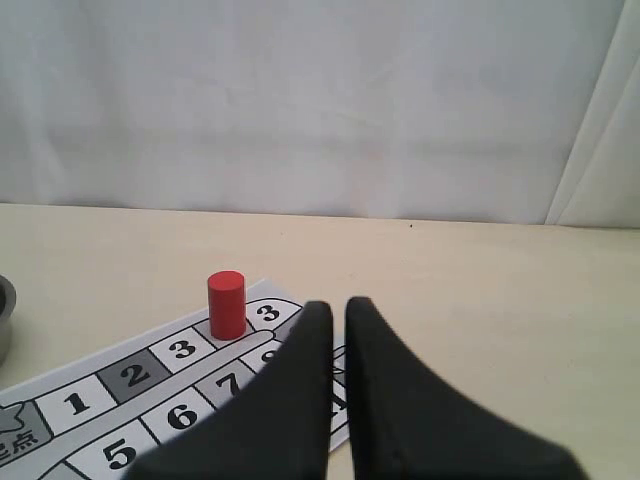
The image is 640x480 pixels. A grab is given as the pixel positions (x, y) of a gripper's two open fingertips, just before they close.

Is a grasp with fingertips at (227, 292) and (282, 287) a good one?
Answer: No

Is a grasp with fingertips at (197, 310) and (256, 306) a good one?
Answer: Yes

